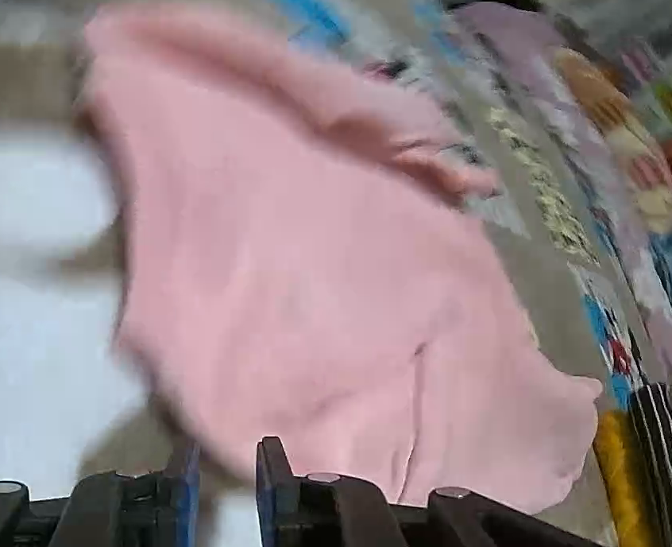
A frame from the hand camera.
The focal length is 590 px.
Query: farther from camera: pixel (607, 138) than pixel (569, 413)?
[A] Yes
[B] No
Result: [A]
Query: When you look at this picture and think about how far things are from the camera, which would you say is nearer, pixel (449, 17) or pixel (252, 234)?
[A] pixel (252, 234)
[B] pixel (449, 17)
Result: [A]
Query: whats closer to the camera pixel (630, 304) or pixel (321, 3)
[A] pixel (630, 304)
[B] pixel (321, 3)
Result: [B]
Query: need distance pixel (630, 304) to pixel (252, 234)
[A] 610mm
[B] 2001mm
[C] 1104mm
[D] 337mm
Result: [C]
